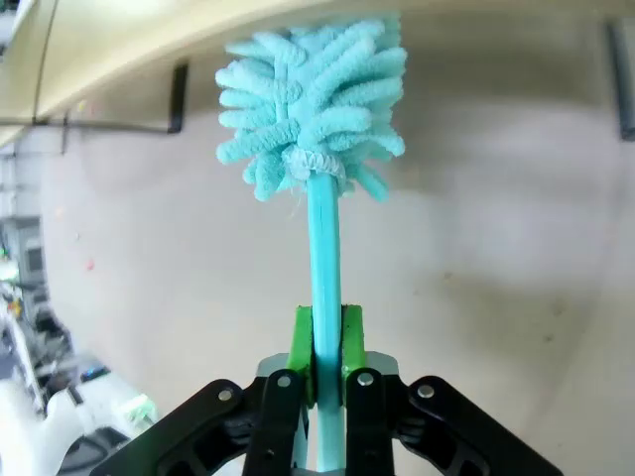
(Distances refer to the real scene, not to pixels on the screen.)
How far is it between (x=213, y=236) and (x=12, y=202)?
10.212 feet

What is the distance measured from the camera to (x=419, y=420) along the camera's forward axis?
8.7 centimetres

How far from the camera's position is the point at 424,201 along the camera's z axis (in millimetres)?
230

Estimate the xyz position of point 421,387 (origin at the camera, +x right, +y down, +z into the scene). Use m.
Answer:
(0.030, 0.040, 0.094)

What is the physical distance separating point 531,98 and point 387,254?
146mm

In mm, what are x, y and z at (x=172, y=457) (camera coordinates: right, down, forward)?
(-39, 57, 79)

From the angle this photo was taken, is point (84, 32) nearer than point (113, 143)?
Yes

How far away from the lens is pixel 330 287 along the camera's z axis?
0.115 meters

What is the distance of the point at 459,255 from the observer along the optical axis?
222 millimetres

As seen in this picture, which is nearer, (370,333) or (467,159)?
(467,159)

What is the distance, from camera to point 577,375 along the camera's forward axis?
182mm

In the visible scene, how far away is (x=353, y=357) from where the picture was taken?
4.40 inches

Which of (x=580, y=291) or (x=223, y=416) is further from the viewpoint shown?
(x=580, y=291)

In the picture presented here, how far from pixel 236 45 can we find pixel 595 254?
222 millimetres

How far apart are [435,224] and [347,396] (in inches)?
6.32

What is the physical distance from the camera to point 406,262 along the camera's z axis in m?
0.242

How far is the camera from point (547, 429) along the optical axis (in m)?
0.194

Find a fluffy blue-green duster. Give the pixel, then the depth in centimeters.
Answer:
[313,94], 10.4 centimeters
